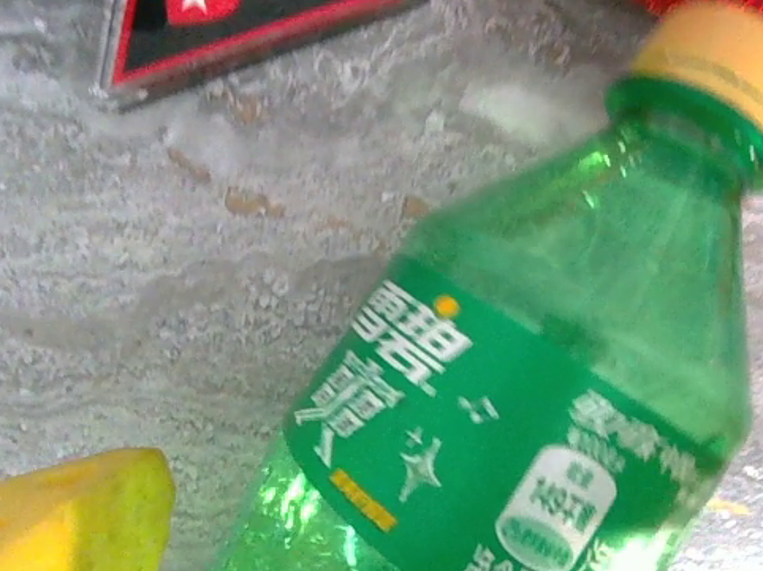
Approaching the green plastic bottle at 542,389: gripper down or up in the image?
Up.
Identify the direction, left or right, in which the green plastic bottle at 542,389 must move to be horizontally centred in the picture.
Left.
